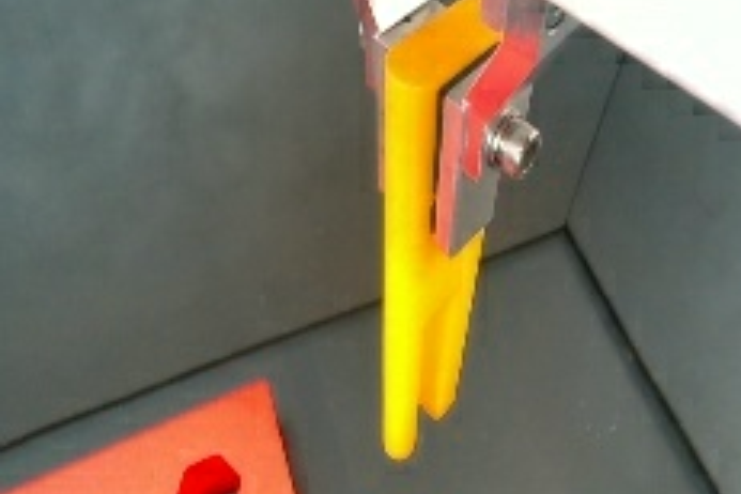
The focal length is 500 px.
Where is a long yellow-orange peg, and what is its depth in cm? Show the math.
Pixel: (428, 293)
Edge pixels: (415, 445), (443, 13)
Apparent size = sqrt((443 - 415)^2 + (445 - 13)^2) = 433 px
True size: about 15.6 cm
Distance from the camera = focal length * true size / apparent size = 500 * 15.6 / 433 = 18.0 cm
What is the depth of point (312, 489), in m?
0.328
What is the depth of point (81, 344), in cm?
32.6
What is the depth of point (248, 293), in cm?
35.5
